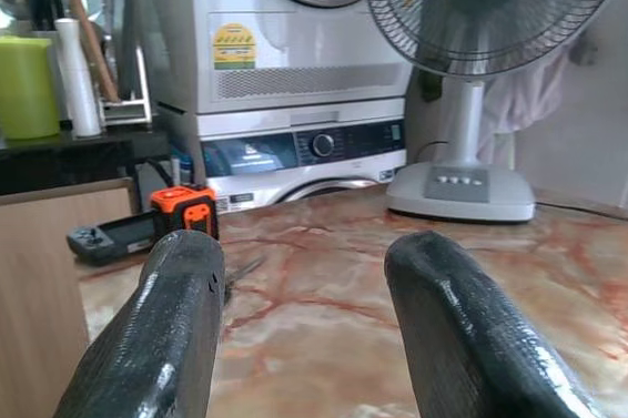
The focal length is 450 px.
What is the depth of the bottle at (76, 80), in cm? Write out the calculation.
Physical span ≈ 22.5 cm
Opposite edges: (64, 18), (88, 135)
Span in the image = √((88 - 64)² + (135 - 18)²) = 119 px
Depth = focal length × physical span / span in the image = 450 × 22.5 / 119 = 85.1 cm
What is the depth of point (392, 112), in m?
0.97
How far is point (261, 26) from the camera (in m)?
0.79
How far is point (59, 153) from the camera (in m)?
0.92
